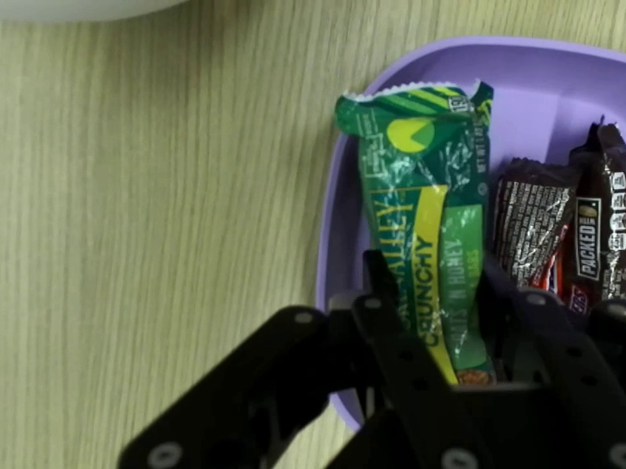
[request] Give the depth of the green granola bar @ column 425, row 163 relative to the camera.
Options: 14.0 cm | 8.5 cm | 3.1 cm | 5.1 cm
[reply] 14.0 cm
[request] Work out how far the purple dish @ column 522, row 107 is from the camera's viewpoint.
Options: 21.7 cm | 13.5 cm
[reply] 21.7 cm
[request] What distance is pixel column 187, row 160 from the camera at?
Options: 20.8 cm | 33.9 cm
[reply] 20.8 cm
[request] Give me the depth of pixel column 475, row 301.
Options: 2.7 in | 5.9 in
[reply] 5.9 in
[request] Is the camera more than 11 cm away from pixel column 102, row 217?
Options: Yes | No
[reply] Yes
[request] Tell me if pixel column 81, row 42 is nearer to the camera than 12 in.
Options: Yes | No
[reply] Yes
